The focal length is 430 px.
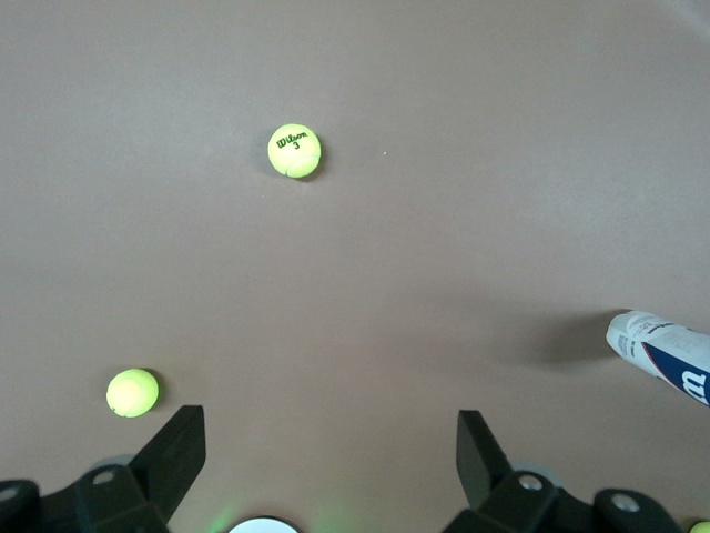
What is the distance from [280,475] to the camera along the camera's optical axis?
0.677 meters

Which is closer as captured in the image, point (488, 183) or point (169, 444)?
point (169, 444)

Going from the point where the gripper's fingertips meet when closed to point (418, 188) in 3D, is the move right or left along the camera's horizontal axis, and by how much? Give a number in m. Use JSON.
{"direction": "right", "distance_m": 0.096}

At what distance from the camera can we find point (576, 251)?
62.5cm

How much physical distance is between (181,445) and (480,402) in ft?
1.964

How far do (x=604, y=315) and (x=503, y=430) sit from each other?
231 millimetres

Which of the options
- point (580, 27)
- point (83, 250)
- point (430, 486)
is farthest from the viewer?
point (430, 486)

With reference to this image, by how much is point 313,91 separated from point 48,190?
1.334 ft

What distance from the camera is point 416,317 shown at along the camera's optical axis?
639 millimetres

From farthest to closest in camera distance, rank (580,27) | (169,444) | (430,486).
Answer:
1. (430,486)
2. (580,27)
3. (169,444)

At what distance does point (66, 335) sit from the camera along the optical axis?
64.4cm

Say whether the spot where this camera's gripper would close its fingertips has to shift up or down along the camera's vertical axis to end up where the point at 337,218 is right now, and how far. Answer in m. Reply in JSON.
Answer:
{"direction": "up", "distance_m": 0.138}

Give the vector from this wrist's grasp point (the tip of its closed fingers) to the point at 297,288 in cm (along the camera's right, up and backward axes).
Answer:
(-7.9, 3.7, -46.9)

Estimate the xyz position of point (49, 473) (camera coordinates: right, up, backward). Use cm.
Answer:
(-49.1, -32.1, -67.8)

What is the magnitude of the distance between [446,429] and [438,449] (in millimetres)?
35

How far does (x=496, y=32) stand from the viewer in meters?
0.581

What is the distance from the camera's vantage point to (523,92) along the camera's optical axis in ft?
1.944

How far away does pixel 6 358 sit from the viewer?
2.131ft

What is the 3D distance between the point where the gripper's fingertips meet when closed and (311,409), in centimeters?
52.2

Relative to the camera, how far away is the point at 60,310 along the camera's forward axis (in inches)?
25.15

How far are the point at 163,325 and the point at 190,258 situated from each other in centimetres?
11.2

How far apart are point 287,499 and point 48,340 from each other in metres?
0.443

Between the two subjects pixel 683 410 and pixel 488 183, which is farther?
pixel 683 410

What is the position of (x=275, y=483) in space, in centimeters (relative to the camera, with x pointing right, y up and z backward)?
(-13.1, -33.7, -67.9)

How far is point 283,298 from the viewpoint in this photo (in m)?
0.635

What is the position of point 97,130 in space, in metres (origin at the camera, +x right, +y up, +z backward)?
(-0.369, 0.198, -0.601)

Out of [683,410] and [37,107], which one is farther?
[683,410]
